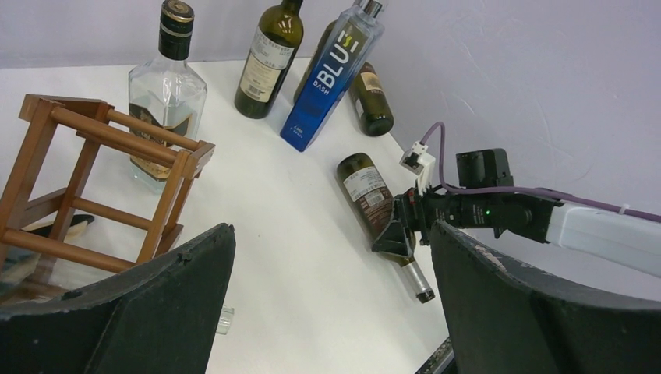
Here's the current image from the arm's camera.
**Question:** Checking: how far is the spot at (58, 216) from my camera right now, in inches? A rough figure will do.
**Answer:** 14 in

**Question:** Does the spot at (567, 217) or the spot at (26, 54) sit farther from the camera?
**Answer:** the spot at (26, 54)

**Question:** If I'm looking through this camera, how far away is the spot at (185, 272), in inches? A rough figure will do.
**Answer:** 4 in

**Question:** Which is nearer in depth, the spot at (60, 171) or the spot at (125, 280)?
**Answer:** the spot at (125, 280)

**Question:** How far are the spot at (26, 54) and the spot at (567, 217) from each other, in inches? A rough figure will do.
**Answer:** 31 in

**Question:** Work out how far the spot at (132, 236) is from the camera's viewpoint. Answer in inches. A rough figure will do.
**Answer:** 18 in

